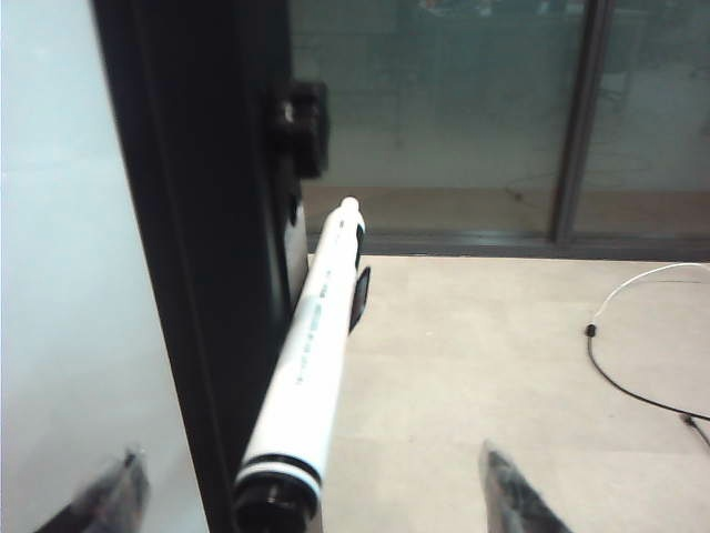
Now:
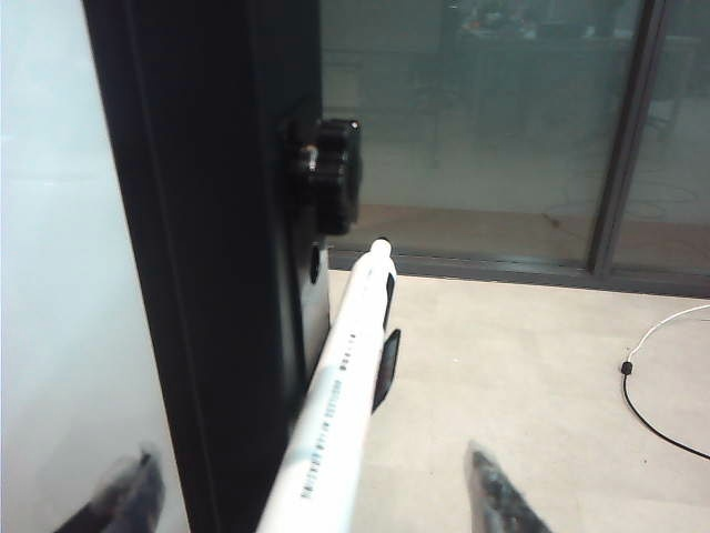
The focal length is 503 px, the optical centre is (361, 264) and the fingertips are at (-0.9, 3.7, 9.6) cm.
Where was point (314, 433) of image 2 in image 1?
[301, 342]
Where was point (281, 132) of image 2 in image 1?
[262, 89]
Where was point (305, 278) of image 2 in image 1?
[286, 220]
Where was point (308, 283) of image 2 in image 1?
[289, 226]
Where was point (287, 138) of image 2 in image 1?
[267, 94]
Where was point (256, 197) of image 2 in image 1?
[243, 145]
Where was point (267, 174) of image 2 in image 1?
[252, 126]
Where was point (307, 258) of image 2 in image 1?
[287, 204]
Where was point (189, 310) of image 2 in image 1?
[189, 249]
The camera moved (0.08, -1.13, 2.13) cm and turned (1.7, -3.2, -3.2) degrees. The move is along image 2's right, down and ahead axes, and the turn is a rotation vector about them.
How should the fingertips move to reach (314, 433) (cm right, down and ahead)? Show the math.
In image 1: (301, 342)
Lens distortion: small
Without the rotation = (301, 342) rotated by (-1.7, 3.2, 3.2) degrees = (324, 354)
Disparity in y = 354 - 433 = -79 px
Pixels from centre = 354 - 264 = 90 px
Depth = (focal length × move down - pixels from centre × move ahead) / disparity = (503 × (-1.13) - 90 × 2.13) / (-79) = (-568.39 - 191.7) / (-79) = -760.09 / (-79) = 9.6 cm
Right of the camera = (x - centre x) × depth / focal length = (314 - 361) × 9.6 / 503 = -0.9 cm
Down from the camera = (y - centre y) × depth / focal length = (433 - 264) × 9.6 / 503 = 3.2 cm
From the fingertips = (right, down, depth) - fingertips = (-0.9, 3.2, 9.6) - (-0.9, 3.7, 9.6) = (0.0, -0.5, 0.0) cm
Would the fingertips close on that exact spot? yes
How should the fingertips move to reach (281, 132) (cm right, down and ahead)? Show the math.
In image 1: (262, 89)
Lens distortion: small
Without the rotation = (262, 89) rotated by (-1.7, 3.2, 3.2) degrees = (301, 103)
Disparity in y = 103 - 132 = -29 px
Pixels from centre = 103 - 264 = -161 px
Depth = (focal length × move down - pixels from centre × move ahead) / disparity = (503 × (-1.13) - (-161) × 2.13) / (-29) = (-568.39 - (-342.93)) / (-29) = -225.46 / (-29) = 7.8 cm
Right of the camera = (x - centre x) × depth / focal length = (281 - 361) × 7.8 / 503 = -1.2 cm
Down from the camera = (y - centre y) × depth / focal length = (132 - 264) × 7.8 / 503 = -2.0 cm
From the fingertips = (right, down, depth) - fingertips = (-1.2, -2.0, 7.8) - (-0.9, 3.7, 9.6) = (-0.3, -5.7, -1.8) cm
Would the fingertips close on that exact spot? no
